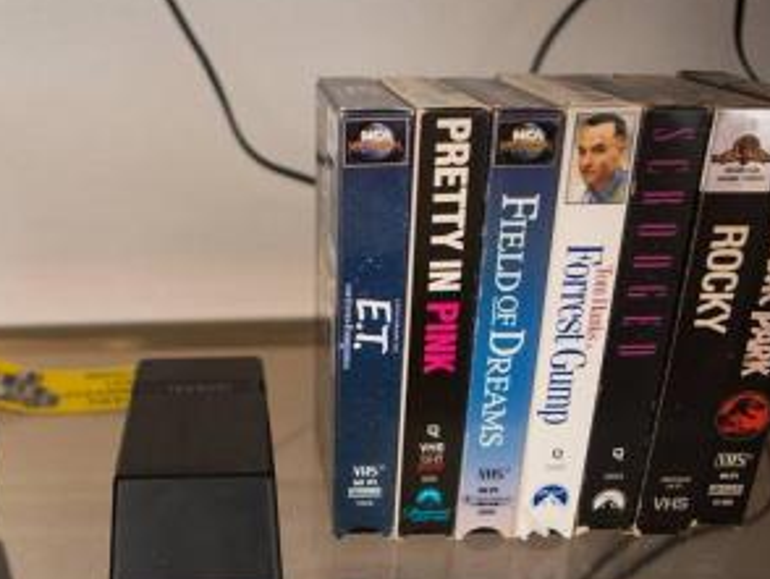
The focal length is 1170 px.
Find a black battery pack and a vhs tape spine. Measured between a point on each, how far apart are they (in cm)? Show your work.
Black battery pack: pixel (195, 488), depth ≈ 52.3 cm
Vhs tape spine: pixel (362, 289), depth ≈ 48.7 cm
Gap in the image plane ≈ 11.1 cm
Depth gap = 52.3 - 48.7 = 3.6 cm
Distance = √(gap in the image plane² + depth gap²) = √(11.1² + 3.6²) = 11.7 cm
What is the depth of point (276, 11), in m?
0.672
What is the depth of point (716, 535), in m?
0.530
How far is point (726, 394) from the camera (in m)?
0.501
